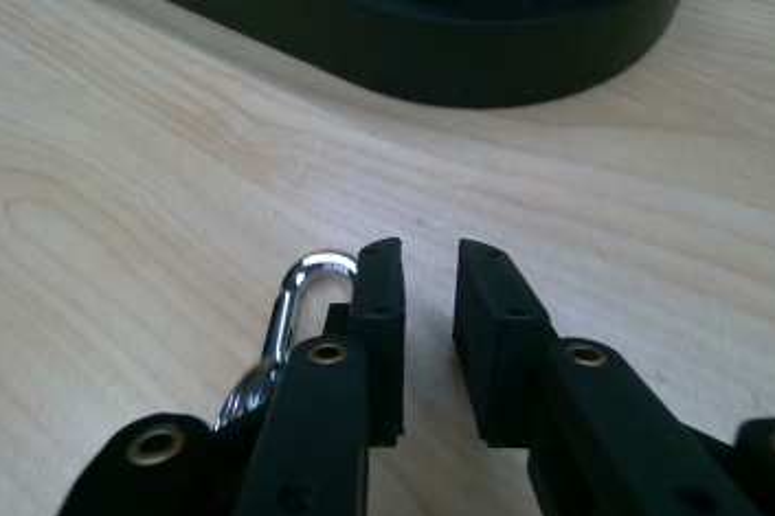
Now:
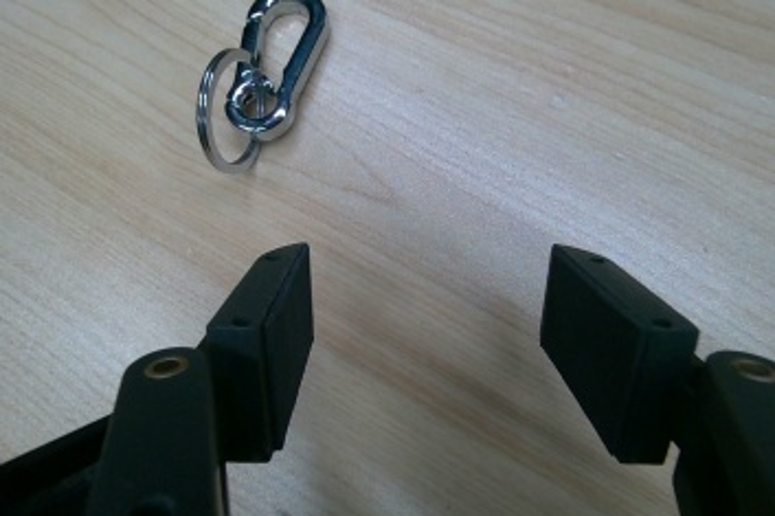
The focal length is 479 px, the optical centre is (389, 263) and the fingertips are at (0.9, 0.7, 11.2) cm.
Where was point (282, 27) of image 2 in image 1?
[320, 292]
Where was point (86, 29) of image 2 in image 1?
[98, 277]
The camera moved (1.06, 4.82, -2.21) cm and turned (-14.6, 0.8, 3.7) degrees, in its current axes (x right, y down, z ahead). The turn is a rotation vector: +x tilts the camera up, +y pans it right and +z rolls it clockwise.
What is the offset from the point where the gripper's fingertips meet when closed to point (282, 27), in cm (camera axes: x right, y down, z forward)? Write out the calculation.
In image 1: (320, 292)
Lens distortion: small
With the camera's turn undone = (320, 292) rotated by (14.6, -0.8, -3.7) degrees = (310, 173)
Shift in y = 173 - 27 = 146 px
Pixels from centre = 173 - 263 = -90 px
Depth = (focal length * move down - pixels from centre * move ahead) / shift = (479 * 4.82 - (-90) * (-2.21)) / 146 = (2308.78 - 198.9) / 146 = 2109.88 / 146 = 14.5 cm
Right of the camera = (x - centre x) * depth / focal length = (282 - 389) * 14.5 / 479 = -3.2 cm
Down from the camera = (y - centre y) * depth / focal length = (27 - 263) * 14.5 / 479 = -7.1 cm
From the fingertips = (right, down, depth) - fingertips = (-3.2, -7.1, 14.5) - (0.9, 0.7, 11.2) = (-4.1, -7.8, 3.3) cm
Would the fingertips close on that exact spot? no
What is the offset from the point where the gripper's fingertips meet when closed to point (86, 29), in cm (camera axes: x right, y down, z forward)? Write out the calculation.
In image 1: (98, 277)
Lens distortion: small
With the camera's turn undone = (98, 277) rotated by (14.6, -0.8, -3.7) degrees = (80, 173)
Shift in y = 173 - 29 = 144 px
Pixels from centre = 173 - 263 = -90 px
Depth = (focal length * move down - pixels from centre * move ahead) / shift = (479 * 4.82 - (-90) * (-2.21)) / 144 = (2308.78 - 198.9) / 144 = 2109.88 / 144 = 14.7 cm
Right of the camera ~ -9.4 cm
Down from the camera ~ -7.3 cm
From the fingertips = (right, down, depth) - fingertips = (-9.4, -7.3, 14.7) - (0.9, 0.7, 11.2) = (-10.3, -8.0, 3.5) cm
Would the fingertips close on that exact spot? no
